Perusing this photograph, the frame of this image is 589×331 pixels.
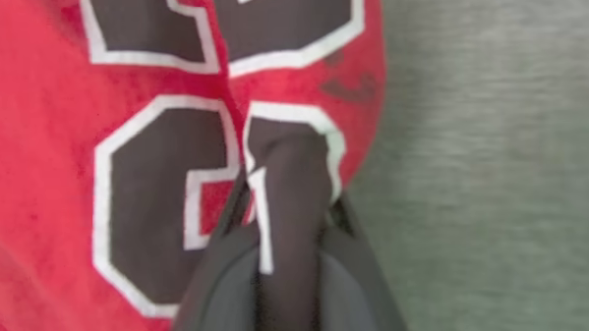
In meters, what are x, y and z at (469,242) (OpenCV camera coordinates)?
(0.042, 0.018, 0.119)

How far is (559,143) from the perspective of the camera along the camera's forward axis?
0.365 ft

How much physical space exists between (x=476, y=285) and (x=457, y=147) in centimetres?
3.3

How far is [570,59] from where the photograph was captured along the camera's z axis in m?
0.109

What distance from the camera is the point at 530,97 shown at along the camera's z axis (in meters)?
0.112

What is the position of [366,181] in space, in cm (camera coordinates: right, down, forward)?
(1.8, 0.4, 12.6)

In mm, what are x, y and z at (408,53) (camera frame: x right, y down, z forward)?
(28, -28, 120)

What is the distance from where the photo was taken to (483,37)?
0.115m

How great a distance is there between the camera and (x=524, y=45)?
11.2 cm

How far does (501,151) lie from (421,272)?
35mm

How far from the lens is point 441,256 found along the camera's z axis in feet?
0.399

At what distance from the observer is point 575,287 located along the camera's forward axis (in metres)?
0.113

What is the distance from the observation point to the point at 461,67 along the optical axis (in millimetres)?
117

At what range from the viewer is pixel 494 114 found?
0.115 metres
